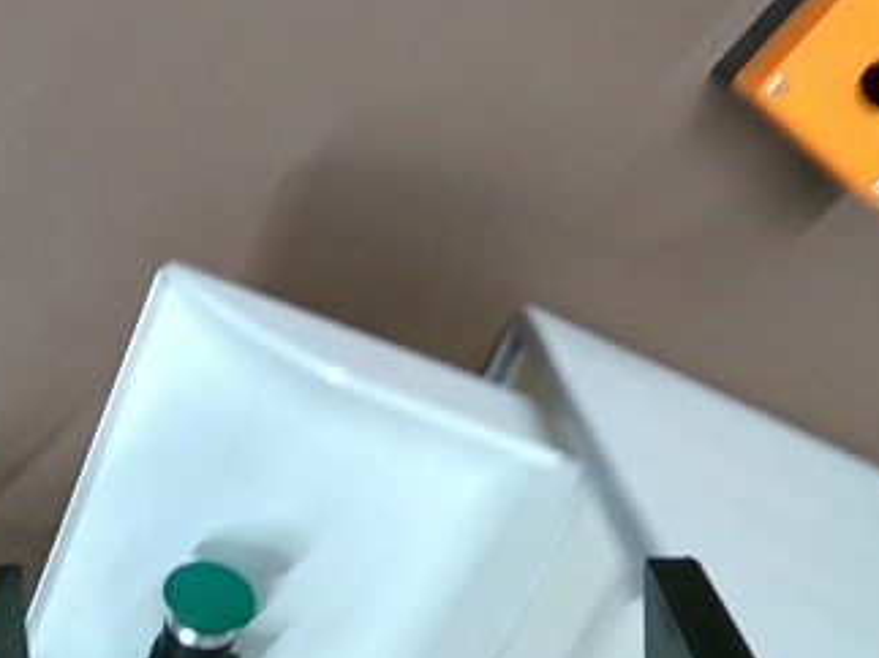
Estimate the camera's range to the green button. Report lengths in m.
Approximately 0.415 m

In the gripper's frame, where vertically is the orange box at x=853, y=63 compared with the gripper's line of pointing? Report lengths in m.
Up 0.083 m

Is the green button sitting left or right of the fingertips?
Left

